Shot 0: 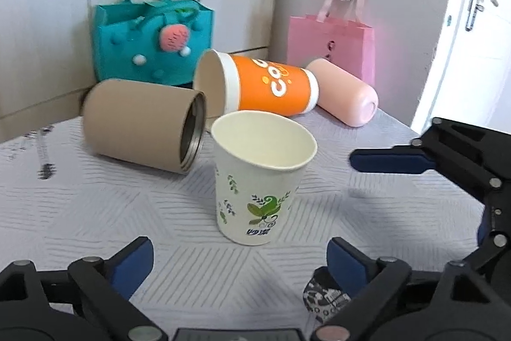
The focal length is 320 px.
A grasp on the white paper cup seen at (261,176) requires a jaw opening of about 5.7 cm.
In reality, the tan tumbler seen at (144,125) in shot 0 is 7.1 cm wide.
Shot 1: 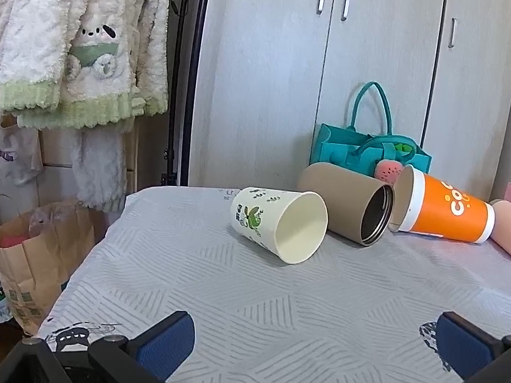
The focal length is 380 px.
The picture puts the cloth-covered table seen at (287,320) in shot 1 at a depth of 27.5 cm.
